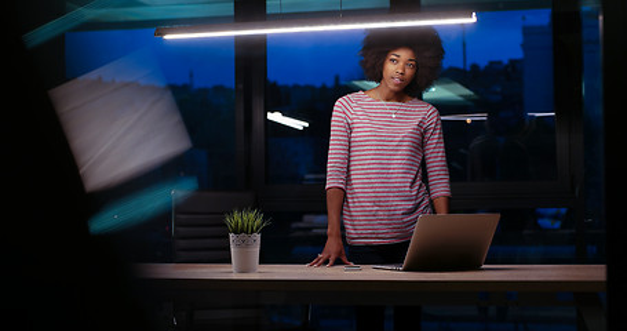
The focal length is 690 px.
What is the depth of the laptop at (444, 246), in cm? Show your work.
Endpoints: (372, 267), (482, 266)
Actual size ≈ 32.6 cm
Size in the image = √((482 − 372)² + (267 − 266)²) = 110 px
Distance = focal length × actual size ÷ size in the image = 690 × 32.6 ÷ 110 = 204.5 cm
